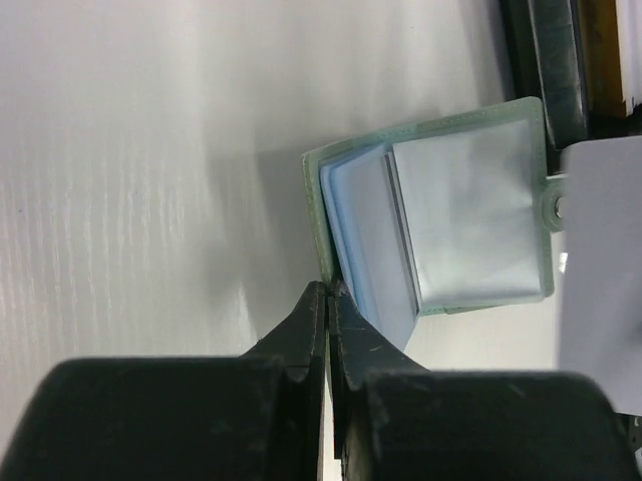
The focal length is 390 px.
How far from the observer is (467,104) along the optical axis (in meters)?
0.226

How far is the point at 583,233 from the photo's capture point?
0.369ft

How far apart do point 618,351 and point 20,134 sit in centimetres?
20.0

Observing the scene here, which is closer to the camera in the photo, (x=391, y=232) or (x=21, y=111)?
(x=21, y=111)

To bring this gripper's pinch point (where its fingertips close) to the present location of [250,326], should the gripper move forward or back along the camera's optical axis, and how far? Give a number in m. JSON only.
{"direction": "forward", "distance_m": 0.026}

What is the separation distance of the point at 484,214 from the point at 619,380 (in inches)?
3.52

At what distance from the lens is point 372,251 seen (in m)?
0.165

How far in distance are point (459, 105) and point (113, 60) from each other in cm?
17.5

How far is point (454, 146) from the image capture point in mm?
181

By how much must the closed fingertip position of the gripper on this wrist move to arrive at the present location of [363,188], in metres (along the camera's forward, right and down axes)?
(0.011, 0.014, -0.041)

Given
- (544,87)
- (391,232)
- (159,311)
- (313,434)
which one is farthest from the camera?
(544,87)

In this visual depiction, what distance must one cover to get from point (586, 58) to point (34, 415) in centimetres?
29.9

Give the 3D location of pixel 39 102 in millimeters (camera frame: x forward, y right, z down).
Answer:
(128, -95, -46)

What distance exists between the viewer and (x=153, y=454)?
3.0cm

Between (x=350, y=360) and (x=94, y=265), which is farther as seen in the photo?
(x=94, y=265)

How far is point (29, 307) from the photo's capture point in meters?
0.133

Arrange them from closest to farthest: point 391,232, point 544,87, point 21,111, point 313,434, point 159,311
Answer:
point 313,434
point 21,111
point 159,311
point 391,232
point 544,87

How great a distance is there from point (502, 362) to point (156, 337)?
0.228m

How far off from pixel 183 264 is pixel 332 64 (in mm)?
111

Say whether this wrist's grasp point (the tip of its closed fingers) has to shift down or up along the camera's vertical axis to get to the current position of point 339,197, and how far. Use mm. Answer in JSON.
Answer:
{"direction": "up", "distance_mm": 35}

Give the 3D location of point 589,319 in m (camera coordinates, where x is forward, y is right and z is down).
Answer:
(0.116, 0.079, 0.023)

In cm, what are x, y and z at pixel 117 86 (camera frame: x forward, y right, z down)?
(13.9, -7.5, -5.5)

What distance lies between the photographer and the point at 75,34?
13.1 cm

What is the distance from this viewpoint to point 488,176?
0.595ft

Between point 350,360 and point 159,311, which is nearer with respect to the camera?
point 350,360

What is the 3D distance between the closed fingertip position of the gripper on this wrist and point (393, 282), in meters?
0.044

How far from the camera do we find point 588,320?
0.116 meters
